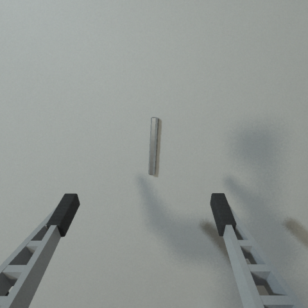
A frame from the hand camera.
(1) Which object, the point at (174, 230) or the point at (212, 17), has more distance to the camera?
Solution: the point at (174, 230)
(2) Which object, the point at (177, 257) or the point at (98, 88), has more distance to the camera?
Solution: the point at (177, 257)
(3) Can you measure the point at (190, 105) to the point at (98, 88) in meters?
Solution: 0.093 m
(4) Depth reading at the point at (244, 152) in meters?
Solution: 0.198 m
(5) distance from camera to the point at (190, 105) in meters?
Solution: 0.194 m
